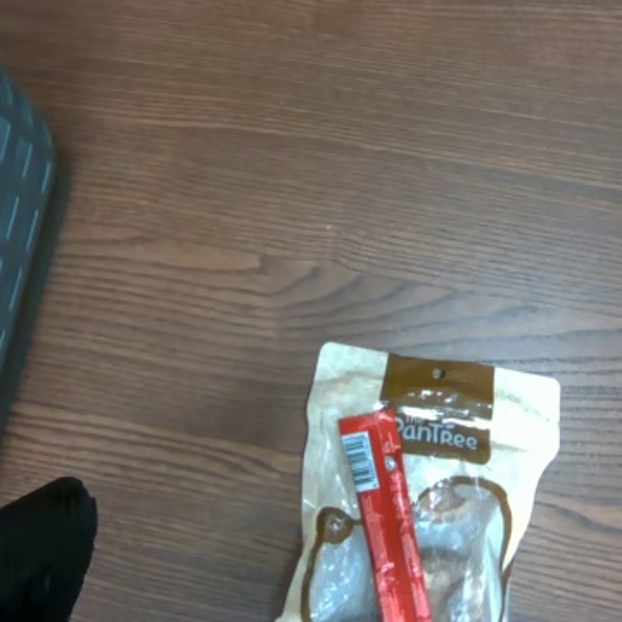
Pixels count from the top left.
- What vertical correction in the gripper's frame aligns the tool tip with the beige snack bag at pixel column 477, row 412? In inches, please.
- The gripper's vertical error to the beige snack bag at pixel column 477, row 412, expressed in its own frame, is 5.3 in down.
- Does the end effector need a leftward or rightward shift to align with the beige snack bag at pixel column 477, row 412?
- That's right.
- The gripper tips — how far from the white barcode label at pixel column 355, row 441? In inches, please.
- The white barcode label at pixel column 355, row 441 is 9.3 in away.
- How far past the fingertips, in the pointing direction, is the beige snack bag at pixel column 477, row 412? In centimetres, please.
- 21.4 cm ahead.
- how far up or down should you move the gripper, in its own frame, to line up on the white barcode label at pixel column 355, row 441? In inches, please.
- The up/down move of the end effector in its own frame that lines it up with the white barcode label at pixel column 355, row 441 is 5.5 in down.
